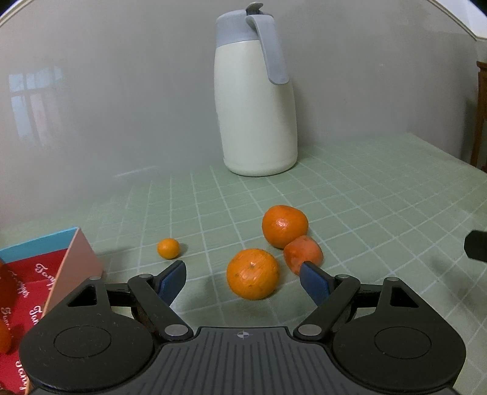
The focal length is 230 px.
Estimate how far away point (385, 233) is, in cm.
20.8
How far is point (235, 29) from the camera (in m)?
0.245
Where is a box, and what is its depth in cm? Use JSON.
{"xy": [70, 258], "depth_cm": 14.8}
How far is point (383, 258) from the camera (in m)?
0.181
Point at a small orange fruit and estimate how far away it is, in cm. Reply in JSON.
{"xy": [252, 272], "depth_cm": 15.4}
